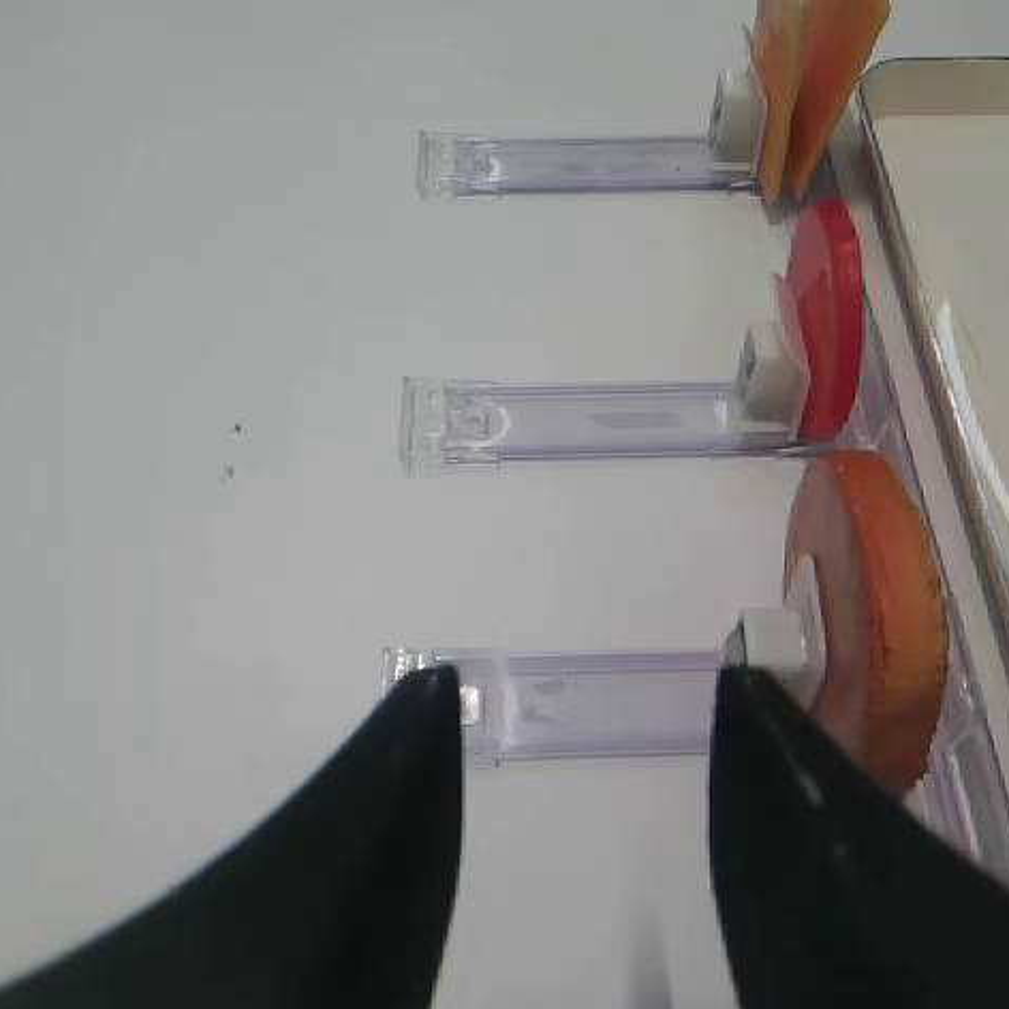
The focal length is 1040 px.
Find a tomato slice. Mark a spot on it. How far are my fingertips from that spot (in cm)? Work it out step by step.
Where the fingertips would meet: at (588, 707), depth ≈ 12.1 cm
Tomato slice: at (826, 289), depth ≈ 34.0 cm
Forward = object depth - fingertip depth = 34.0 - 12.1 = 21.9 cm
Right of the fingertips ≈ 7.9 cm
Down from the fingertips ≈ -8.5 cm
Distance = √(forward² + right² + down²) = √(21.9² + 7.9² + (-8.5)²) = 24.8 cm
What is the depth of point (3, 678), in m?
0.335
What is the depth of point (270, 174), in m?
0.482
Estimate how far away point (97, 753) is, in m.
0.321
